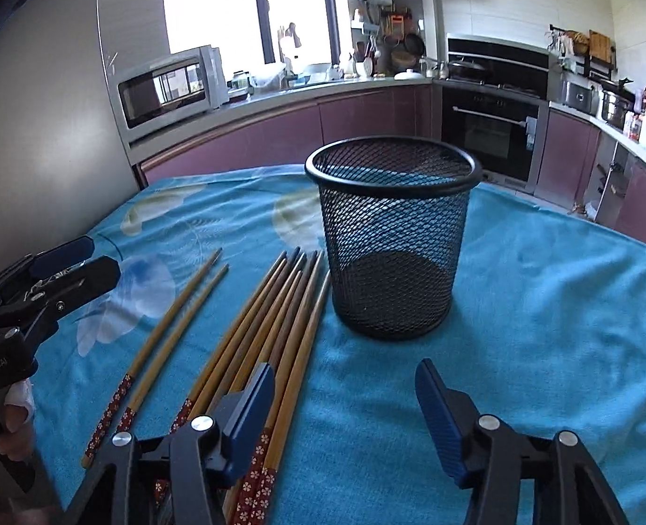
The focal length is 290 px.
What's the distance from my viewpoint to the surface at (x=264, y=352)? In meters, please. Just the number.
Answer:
0.165
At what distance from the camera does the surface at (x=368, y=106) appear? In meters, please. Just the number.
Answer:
1.315
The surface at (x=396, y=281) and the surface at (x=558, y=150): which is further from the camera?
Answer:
surface at (x=558, y=150)
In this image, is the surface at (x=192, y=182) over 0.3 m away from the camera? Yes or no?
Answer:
Yes.
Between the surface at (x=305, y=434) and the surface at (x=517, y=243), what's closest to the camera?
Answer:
surface at (x=305, y=434)
